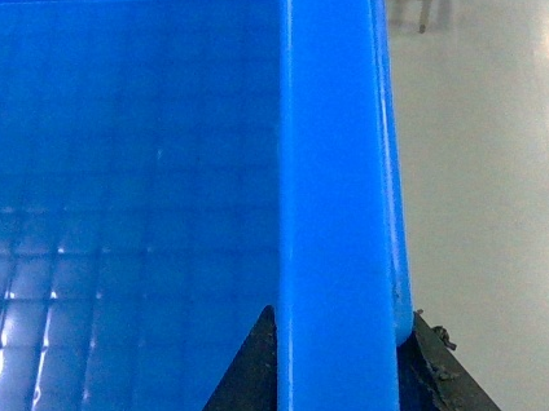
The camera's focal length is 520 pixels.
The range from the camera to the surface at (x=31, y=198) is 26 centimetres.
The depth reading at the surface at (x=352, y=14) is 8 centimetres.
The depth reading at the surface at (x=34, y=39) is 29 centimetres.
